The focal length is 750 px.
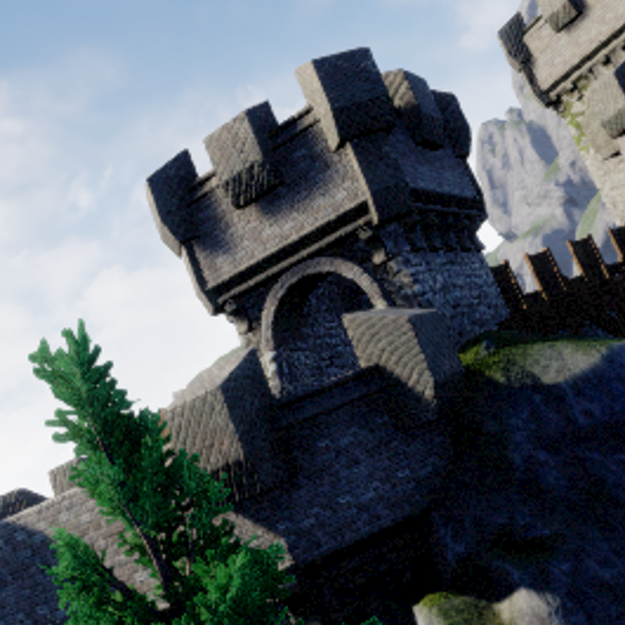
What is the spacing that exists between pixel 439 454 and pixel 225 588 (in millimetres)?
6673

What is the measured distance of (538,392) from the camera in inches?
544

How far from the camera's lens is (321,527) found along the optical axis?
41.1ft

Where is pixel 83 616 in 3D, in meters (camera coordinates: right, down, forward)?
(-2.02, 2.68, 6.98)

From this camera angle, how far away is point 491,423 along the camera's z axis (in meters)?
13.4

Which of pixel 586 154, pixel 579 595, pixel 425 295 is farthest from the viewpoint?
pixel 586 154

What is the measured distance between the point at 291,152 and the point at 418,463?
24.6 ft

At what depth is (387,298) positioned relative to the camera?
16003 mm

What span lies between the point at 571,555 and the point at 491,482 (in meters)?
1.69

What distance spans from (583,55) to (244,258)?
66.5 feet

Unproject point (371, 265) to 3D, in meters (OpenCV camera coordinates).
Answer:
(1.32, -1.08, 16.36)

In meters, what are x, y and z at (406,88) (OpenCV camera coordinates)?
(2.27, -5.37, 17.53)

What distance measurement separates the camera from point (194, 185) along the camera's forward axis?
59.7ft

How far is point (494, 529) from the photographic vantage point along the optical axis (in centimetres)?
1212

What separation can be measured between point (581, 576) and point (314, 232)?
8587 mm

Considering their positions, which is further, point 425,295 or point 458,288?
point 458,288

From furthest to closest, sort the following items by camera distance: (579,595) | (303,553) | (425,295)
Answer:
(425,295) → (303,553) → (579,595)

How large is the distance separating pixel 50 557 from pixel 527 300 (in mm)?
15066

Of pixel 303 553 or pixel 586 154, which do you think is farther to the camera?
pixel 586 154

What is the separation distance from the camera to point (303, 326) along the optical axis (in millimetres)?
19139

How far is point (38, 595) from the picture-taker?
15.6m

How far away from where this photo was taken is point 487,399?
1392cm

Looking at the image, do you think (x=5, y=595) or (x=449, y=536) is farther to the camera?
(x=5, y=595)
